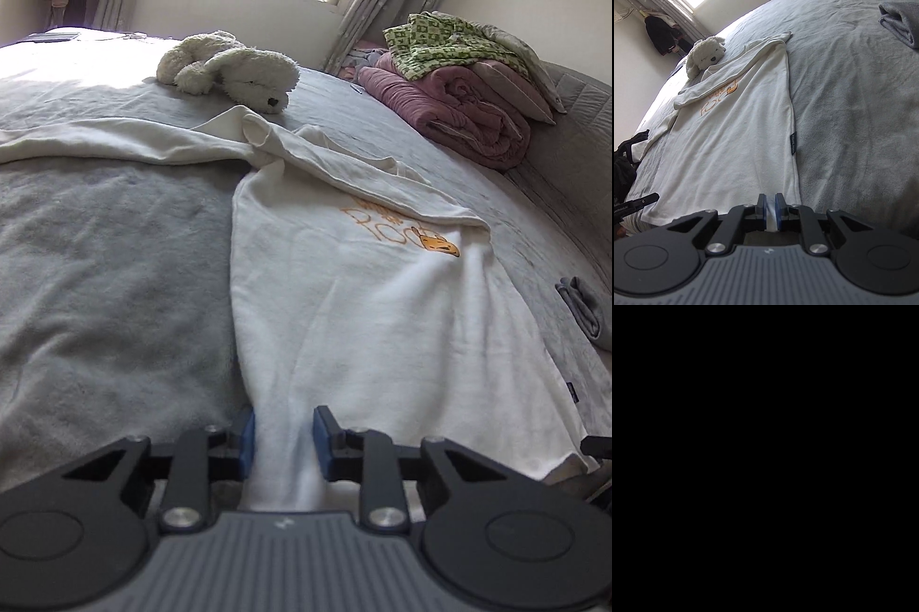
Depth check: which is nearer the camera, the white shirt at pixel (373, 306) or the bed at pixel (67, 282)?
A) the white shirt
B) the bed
B
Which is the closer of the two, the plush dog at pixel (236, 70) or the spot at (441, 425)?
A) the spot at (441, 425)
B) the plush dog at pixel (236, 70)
A
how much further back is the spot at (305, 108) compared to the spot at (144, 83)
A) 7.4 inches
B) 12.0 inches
A
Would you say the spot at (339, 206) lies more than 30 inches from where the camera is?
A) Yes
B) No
B
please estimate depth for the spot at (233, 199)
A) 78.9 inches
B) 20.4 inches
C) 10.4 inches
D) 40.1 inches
C
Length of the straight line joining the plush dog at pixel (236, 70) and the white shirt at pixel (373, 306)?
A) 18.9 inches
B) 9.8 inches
A
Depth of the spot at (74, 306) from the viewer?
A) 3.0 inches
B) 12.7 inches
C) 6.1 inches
C
